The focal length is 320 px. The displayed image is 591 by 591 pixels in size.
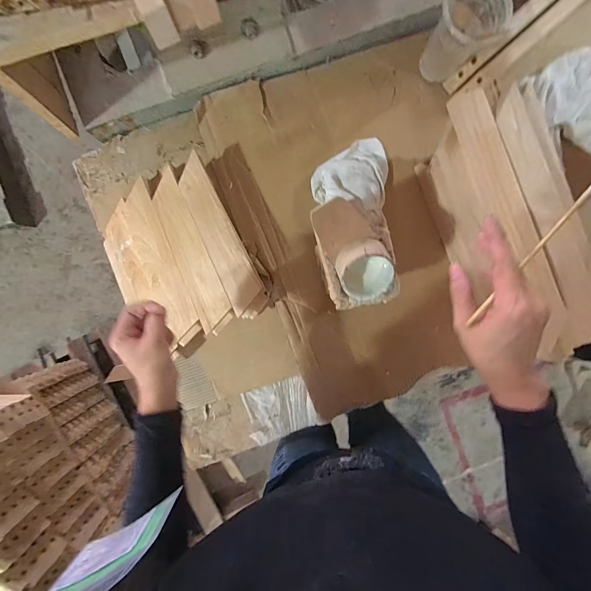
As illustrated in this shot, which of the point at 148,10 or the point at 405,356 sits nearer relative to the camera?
the point at 148,10

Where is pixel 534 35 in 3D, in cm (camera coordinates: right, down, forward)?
(47.2, -51.3, 63.3)

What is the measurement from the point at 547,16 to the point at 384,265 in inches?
24.15

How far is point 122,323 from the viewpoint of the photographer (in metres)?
0.40

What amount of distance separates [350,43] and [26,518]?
48.57 inches

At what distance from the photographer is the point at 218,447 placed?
67.8 centimetres

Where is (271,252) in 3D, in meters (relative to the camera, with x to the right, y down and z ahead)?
(-0.050, -0.088, 0.653)

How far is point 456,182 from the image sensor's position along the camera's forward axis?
0.58 metres

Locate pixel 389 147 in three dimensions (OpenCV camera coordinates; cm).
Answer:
(19.6, -30.7, 66.6)

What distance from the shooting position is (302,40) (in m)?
0.60

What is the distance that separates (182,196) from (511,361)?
0.54 m

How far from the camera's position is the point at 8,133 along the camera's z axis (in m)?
1.21

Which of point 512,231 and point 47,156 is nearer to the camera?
point 512,231

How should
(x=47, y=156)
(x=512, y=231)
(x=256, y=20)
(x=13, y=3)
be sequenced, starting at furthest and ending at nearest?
(x=47, y=156) > (x=256, y=20) > (x=512, y=231) > (x=13, y=3)

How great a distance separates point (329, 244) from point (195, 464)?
538mm

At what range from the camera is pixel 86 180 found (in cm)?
63.3

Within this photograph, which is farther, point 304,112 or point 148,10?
point 304,112

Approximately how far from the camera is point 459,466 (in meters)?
1.39

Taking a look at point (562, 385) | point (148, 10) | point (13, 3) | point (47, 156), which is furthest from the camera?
point (562, 385)

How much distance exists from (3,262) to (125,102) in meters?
1.10

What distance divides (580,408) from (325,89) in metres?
1.69

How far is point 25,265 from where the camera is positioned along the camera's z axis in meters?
1.29

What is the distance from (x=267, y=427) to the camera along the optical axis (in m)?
0.68
